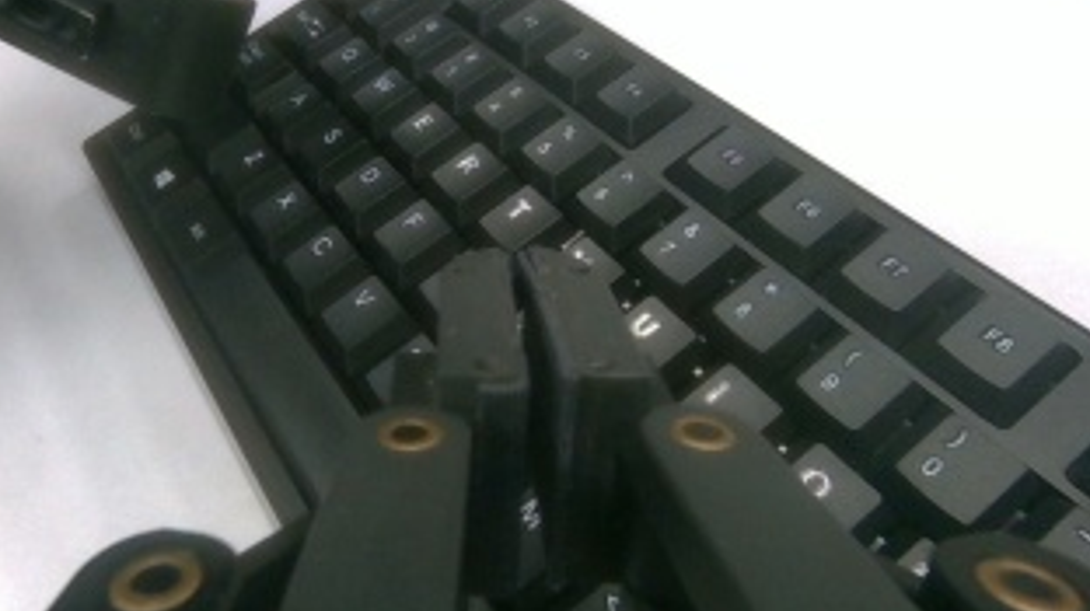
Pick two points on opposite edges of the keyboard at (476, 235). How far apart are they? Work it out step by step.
Physical size ≈ 21.0 cm
Endpoints: (108, 190), (1051, 307)
Apparent size = √((1051 - 108)² + (307 - 190)²) = 950 px
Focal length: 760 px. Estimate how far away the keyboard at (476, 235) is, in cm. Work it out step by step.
Distance from the camera = focal length × physical size / apparent size = 760 × 21.0 / 950 = 16.8 cm
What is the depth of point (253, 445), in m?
0.152
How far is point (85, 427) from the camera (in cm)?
18.0
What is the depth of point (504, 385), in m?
0.071
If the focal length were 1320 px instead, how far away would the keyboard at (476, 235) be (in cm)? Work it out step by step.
Distance from the camera = focal length × physical size / apparent size = 1320 × 21.0 / 950 = 29.2 cm
